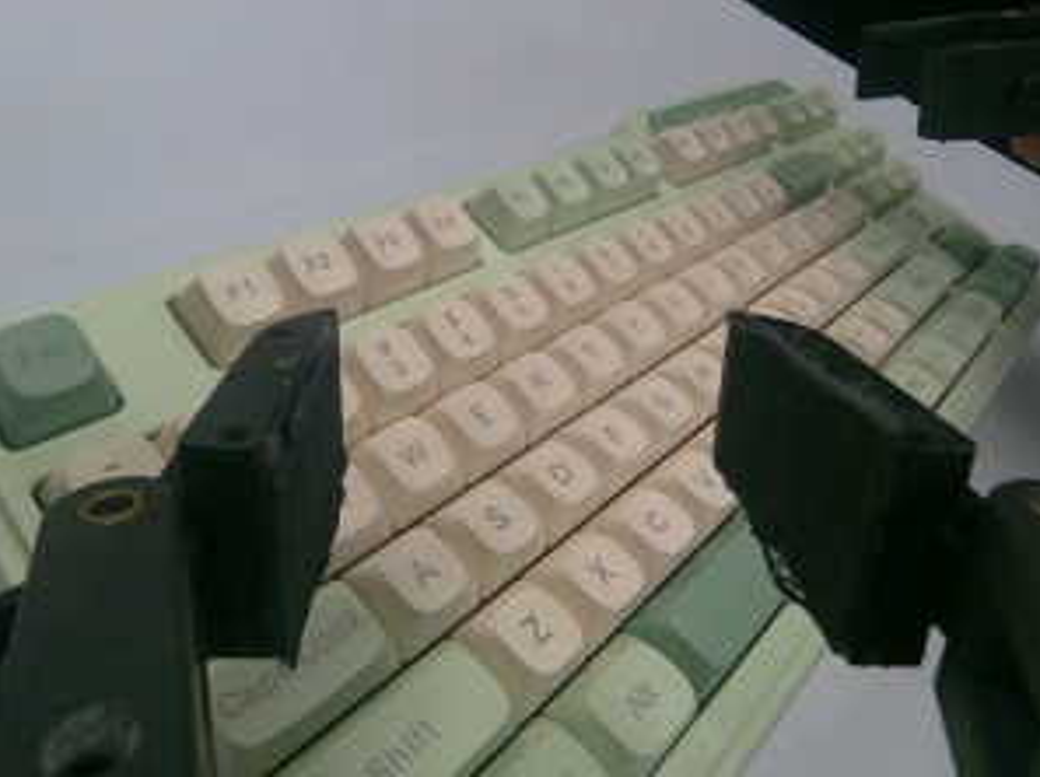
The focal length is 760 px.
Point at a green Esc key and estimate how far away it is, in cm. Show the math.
Pixel: (40, 383)
Edge pixels: (10, 327), (66, 429)
Size in the image = sqrt((66 - 10)^2 + (429 - 327)^2) = 116 px
True size ≈ 1.9 cm
Distance from the camera = focal length * true size / size in the image = 760 * 1.9 / 116 = 12.4 cm
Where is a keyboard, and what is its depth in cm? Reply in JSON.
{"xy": [555, 631], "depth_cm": 12.6}
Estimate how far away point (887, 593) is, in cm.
7.2
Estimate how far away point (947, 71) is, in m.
0.196
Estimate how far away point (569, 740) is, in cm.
11.6
